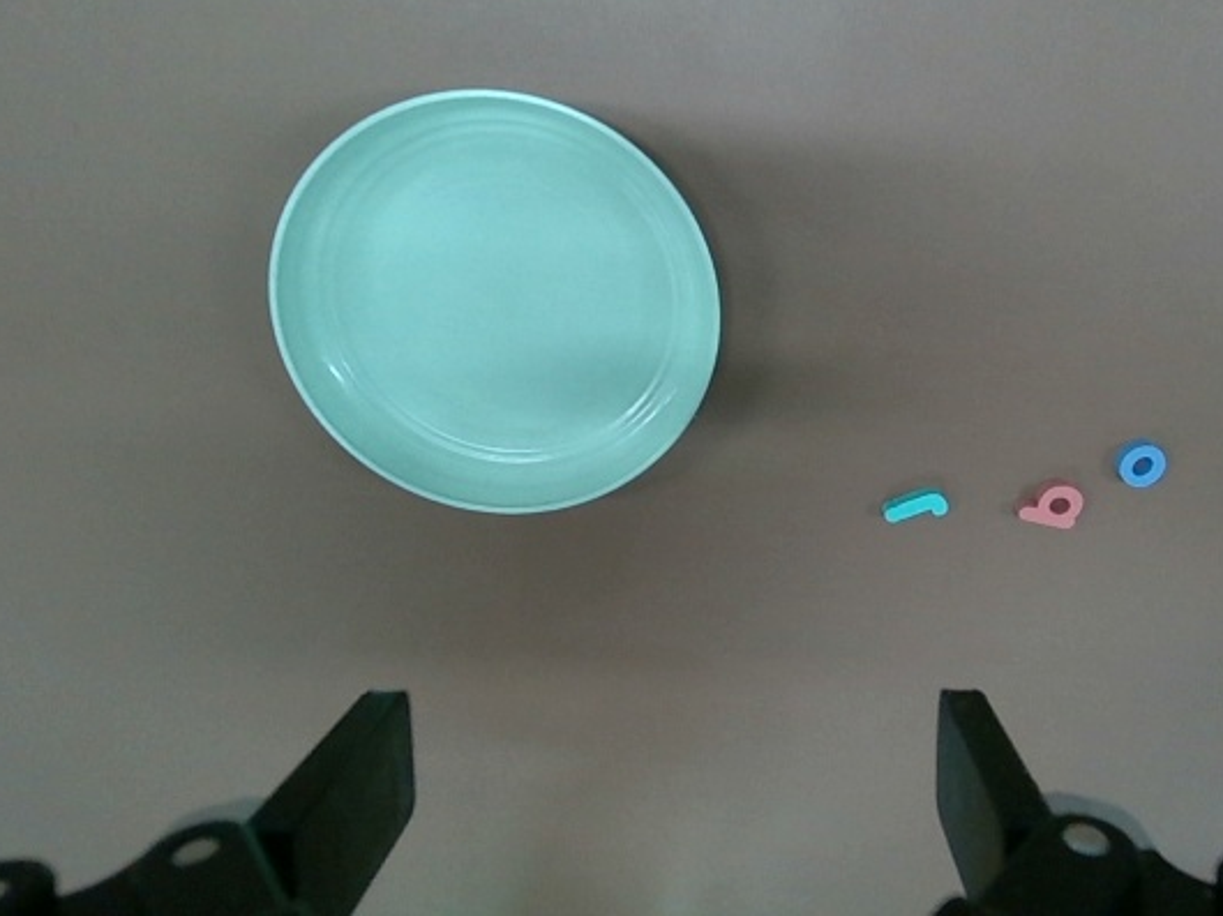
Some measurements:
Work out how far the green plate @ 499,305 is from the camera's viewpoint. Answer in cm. Depth: 41.8 cm.
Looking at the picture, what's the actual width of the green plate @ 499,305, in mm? My estimate is 197 mm.
